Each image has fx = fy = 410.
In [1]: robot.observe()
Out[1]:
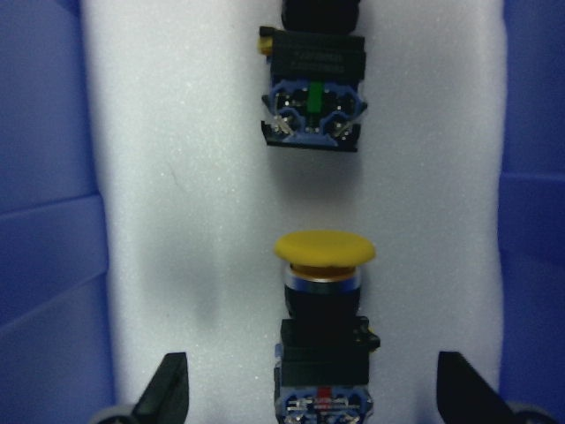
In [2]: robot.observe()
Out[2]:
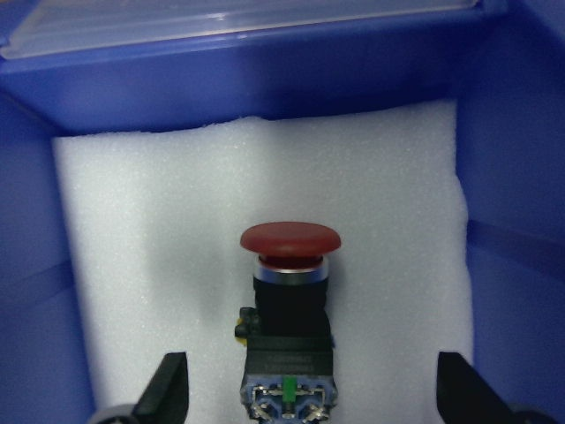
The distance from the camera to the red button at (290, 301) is 154 mm.
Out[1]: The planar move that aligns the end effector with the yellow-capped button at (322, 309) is 2 mm right and 23 mm up.
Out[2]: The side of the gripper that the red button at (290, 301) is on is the left.
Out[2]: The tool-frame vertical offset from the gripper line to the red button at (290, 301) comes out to 25 mm up.
